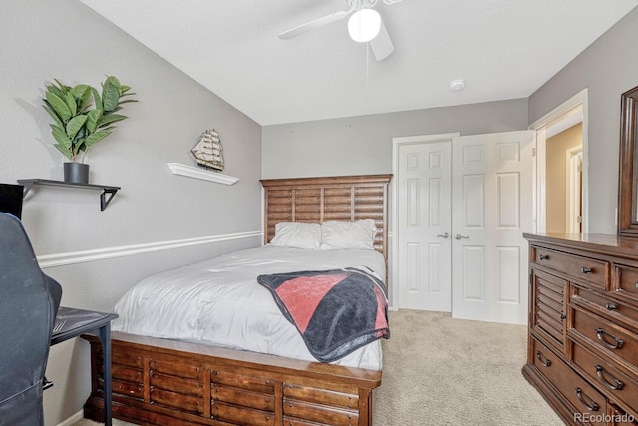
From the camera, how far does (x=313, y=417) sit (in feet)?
4.46

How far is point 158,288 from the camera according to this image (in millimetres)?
1715

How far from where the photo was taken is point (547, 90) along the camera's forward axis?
2.82 meters

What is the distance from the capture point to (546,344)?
1.84 m

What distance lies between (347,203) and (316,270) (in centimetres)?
190

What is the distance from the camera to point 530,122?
10.4 feet

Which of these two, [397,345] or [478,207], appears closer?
[397,345]

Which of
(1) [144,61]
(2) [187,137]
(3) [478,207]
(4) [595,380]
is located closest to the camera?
(4) [595,380]

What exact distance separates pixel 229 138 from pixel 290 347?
8.82ft

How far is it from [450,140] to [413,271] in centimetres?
172

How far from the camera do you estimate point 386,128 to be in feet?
12.1

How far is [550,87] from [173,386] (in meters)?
4.03

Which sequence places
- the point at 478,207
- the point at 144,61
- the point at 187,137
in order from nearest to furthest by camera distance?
1. the point at 144,61
2. the point at 187,137
3. the point at 478,207

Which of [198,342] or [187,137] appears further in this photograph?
[187,137]

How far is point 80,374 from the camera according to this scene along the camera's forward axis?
5.73ft

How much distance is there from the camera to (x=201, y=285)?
5.47ft

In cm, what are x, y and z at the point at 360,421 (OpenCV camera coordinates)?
(19, 97, 130)

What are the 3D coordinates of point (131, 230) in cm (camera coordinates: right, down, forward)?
(-142, 14, 209)

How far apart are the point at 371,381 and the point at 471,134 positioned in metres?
3.21

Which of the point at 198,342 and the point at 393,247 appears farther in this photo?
the point at 393,247

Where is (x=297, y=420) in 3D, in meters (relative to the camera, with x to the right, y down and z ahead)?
(-0.11, 1.03, 1.38)

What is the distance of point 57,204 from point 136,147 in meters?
0.69

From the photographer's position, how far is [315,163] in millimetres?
3959
